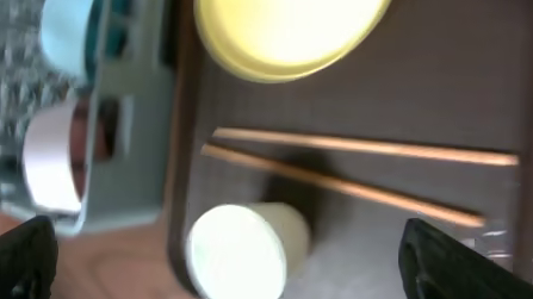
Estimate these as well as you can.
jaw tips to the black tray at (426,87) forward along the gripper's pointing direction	20.4 centimetres.
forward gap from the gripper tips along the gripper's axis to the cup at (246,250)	13.5 centimetres.
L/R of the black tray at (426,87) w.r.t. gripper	Right.
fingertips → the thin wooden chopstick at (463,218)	25.2 centimetres.
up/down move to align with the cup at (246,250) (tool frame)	13.3 centimetres down.
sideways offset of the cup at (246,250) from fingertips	1.6 centimetres to the right.
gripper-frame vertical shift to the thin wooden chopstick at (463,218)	11.3 centimetres down.
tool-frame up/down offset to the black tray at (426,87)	3.6 centimetres down.
